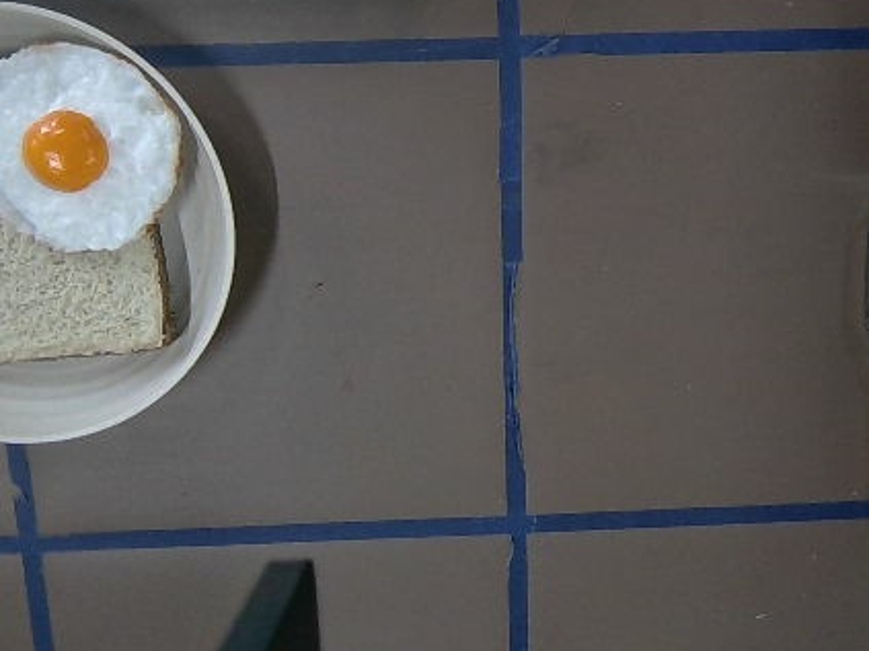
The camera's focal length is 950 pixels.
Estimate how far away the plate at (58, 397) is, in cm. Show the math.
Real span ≈ 19.6 cm
Edge pixels: (51, 11), (51, 440)
Span in the image = 440 − 11 = 429 px
Depth = focal length × real span / span in the image = 950 × 19.6 / 429 = 43.4 cm
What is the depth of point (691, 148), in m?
0.45
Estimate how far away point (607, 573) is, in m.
0.49
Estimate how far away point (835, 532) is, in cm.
49.5
